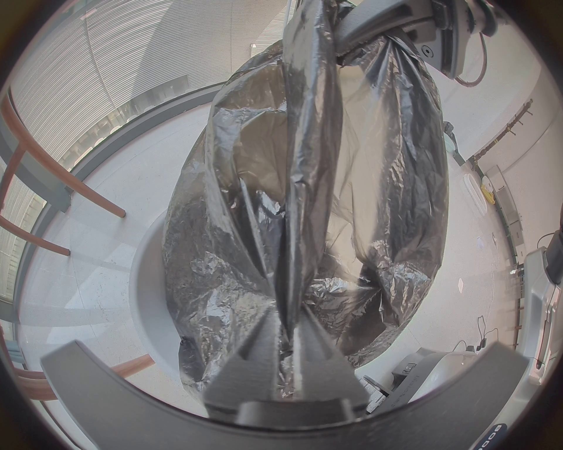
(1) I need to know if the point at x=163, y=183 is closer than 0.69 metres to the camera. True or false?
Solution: True.
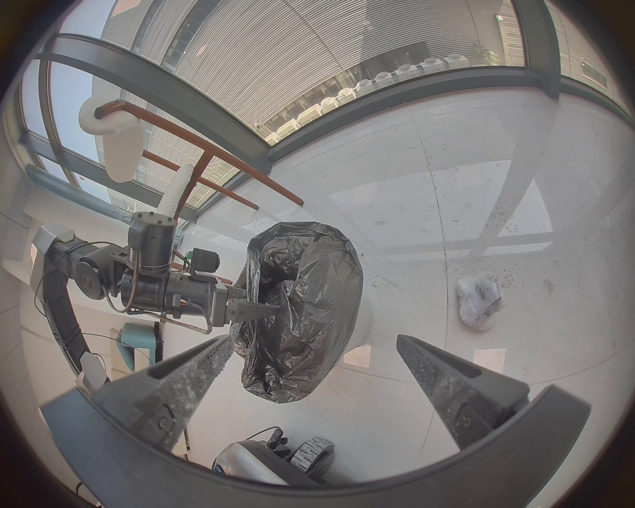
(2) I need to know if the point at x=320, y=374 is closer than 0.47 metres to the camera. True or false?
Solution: True.
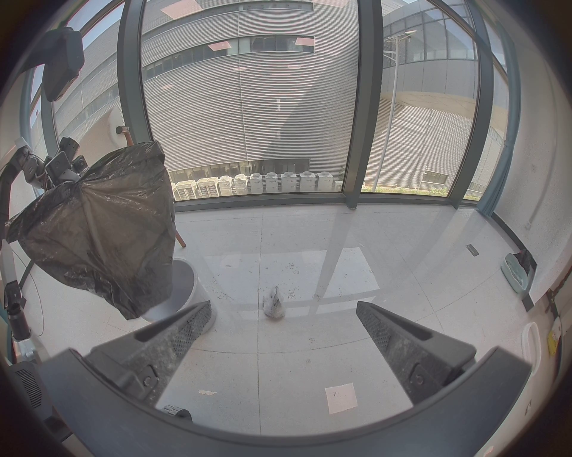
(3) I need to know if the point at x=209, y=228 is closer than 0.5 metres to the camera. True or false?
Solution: False.
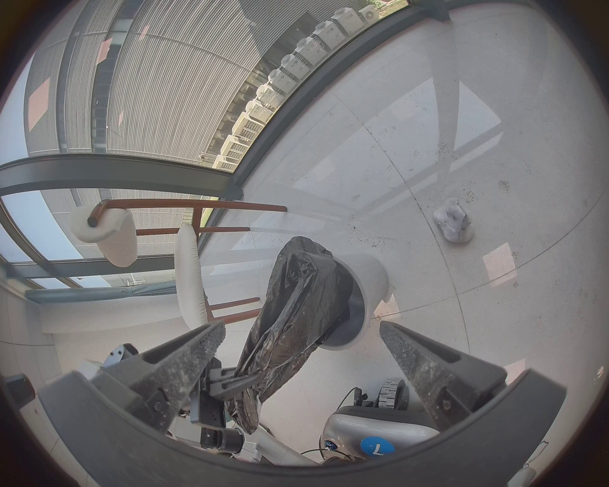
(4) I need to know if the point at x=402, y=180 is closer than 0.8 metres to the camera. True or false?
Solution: True.
